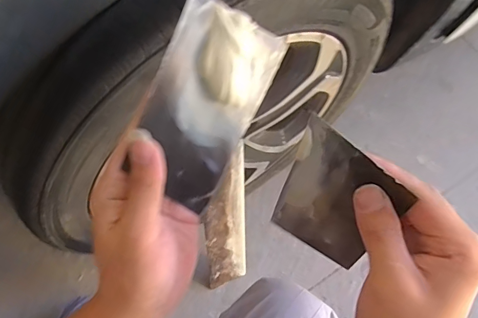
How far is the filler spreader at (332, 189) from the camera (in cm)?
28.5
